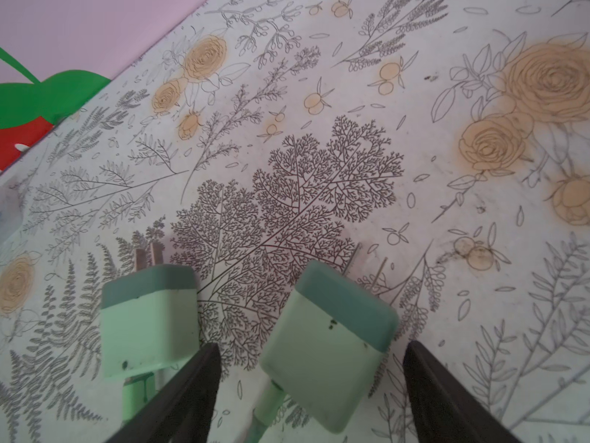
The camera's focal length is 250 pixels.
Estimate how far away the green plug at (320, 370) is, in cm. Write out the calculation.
Actual span ≈ 4.3 cm
Edge pixels: (265, 343), (367, 394)
Span in pixels = sqrt((367 - 265)^2 + (394 - 343)^2) = 114 px
Depth = focal length * actual span / span in pixels = 250 * 4.3 / 114 = 9.4 cm
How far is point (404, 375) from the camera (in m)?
0.106
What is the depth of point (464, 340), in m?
0.104
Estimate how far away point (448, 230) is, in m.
0.116
